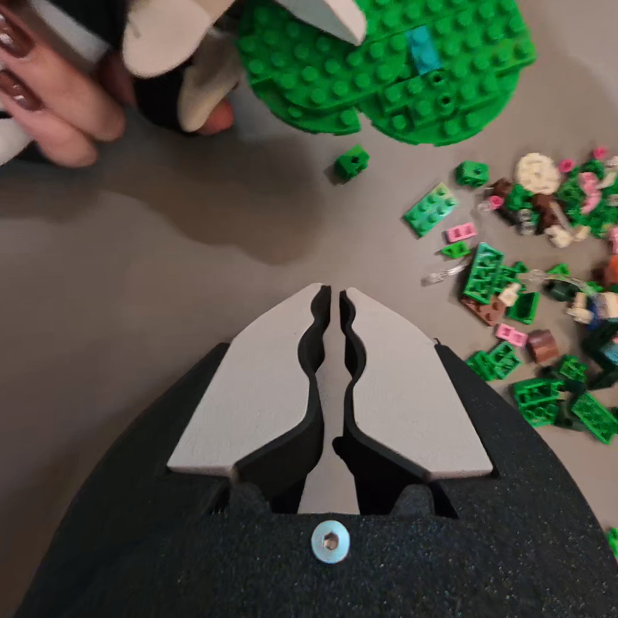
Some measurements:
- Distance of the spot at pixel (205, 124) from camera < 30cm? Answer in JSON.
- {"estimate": true}
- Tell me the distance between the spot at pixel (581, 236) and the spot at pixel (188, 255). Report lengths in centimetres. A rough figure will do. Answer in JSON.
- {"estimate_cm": 23}
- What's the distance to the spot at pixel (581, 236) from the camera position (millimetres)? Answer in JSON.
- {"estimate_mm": 191}
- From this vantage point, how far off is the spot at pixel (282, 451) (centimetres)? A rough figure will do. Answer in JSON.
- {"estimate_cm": 7}
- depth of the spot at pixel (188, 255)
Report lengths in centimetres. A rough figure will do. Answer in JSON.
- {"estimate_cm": 16}
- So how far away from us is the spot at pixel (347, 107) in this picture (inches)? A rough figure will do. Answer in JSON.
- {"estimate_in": 5}
